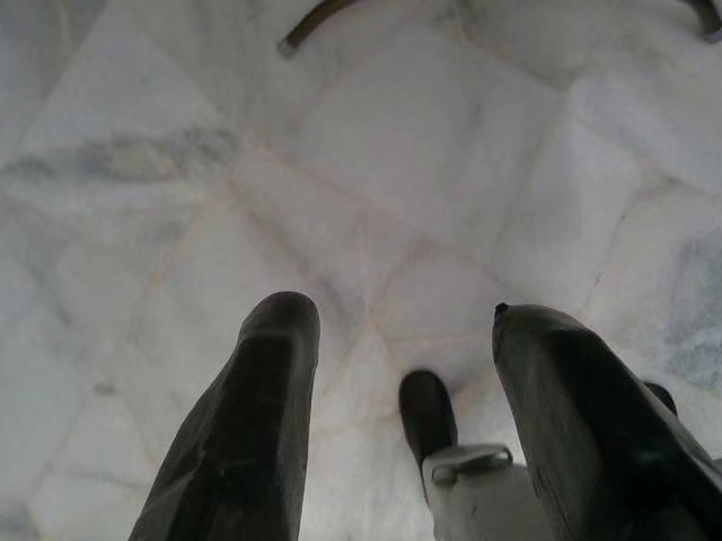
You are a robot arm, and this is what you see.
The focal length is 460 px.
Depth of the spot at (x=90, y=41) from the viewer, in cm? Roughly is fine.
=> approx. 80cm
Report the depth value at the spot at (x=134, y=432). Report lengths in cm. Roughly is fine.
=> approx. 68cm
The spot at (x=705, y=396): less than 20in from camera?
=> no
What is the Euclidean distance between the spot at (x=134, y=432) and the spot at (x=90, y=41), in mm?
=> approx. 678mm
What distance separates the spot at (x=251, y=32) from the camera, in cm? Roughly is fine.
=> approx. 73cm
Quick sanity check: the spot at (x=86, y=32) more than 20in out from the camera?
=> yes
